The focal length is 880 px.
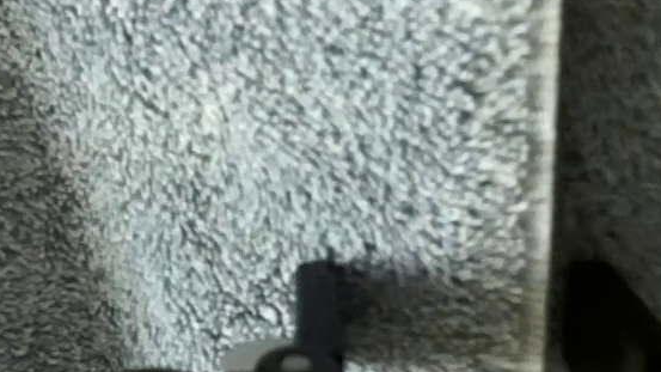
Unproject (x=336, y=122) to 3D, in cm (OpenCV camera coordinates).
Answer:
(0.1, -1.1, 15.4)

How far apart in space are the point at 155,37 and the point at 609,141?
0.280 feet

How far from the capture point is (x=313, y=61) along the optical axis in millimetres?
153

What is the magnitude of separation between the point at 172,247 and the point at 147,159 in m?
0.019

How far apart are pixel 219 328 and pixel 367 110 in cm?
6.0

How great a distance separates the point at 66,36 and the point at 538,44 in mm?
90

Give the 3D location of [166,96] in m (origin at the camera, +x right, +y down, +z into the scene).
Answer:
(-0.032, -0.017, 0.168)

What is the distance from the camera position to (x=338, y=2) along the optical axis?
0.482ft

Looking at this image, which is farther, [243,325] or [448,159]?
[243,325]

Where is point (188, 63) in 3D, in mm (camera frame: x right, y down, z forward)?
(-27, -23, 163)

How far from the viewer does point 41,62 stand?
174 mm

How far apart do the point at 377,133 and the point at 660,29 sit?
1.98 inches

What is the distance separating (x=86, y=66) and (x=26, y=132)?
23 millimetres

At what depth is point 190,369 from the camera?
0.190m

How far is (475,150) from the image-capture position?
0.143 metres

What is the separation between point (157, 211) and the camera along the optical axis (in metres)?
0.180

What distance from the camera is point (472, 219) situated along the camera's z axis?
0.485ft

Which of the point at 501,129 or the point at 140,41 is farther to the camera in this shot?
the point at 140,41

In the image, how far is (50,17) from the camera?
16.9 cm

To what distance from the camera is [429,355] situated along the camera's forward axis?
0.160 meters

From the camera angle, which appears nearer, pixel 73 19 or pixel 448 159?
pixel 448 159
